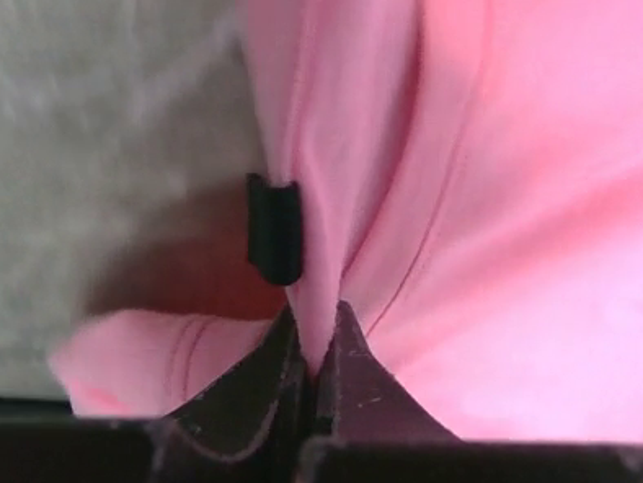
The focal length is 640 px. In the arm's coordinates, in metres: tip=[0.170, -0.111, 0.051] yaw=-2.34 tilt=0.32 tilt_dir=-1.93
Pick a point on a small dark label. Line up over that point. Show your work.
Small dark label: pixel (273, 230)
Where the gripper would land: (315, 284)
Gap right in the image ≈ -0.008 m
Gap up in the image ≈ 0.011 m
Image right, in the arm's axes = (cos(yaw), sin(yaw)) = (cos(-2.34), sin(-2.34)) = (-0.696, -0.718)
Image up, in the arm's axes = (-sin(yaw), cos(yaw)) = (0.718, -0.696)
Move = gap right * image right + gap up * image up = -0.008 * (-0.696, -0.718) + 0.011 * (0.718, -0.696) = (0.013, -0.002) m
Goal = tip + move = (0.170, -0.111) + (0.013, -0.002) = (0.183, -0.113) m
Distance to move = sqrt(0.013^2 + (-0.002)^2) = 0.013 m
Lined up before moving (within 0.02 m)? 0.013 < 0.02, so yes
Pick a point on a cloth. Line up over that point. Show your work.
Cloth: pixel (565, 134)
Where the gripper would land: (315, 284)
Gap right in the image ≈ 0.086 m
Gap up in the image ≈ 0.006 m
Image right, in the arm's axes = (cos(yaw), sin(yaw)) = (cos(-2.34), sin(-2.34)) = (-0.696, -0.718)
Image up, in the arm's axes = (-sin(yaw), cos(yaw)) = (0.718, -0.696)
Move = gap right * image right + gap up * image up = 0.086 * (-0.696, -0.718) + 0.006 * (0.718, -0.696) = (-0.056, -0.066) m
Goal = tip + move = (0.170, -0.111) + (-0.056, -0.066) = (0.114, -0.177) m
Distance to move = sqrt((-0.056)^2 + (-0.066)^2) = 0.087 m
Lined up before moving (within 0.02 m)? 0.087 >= 0.02, so no
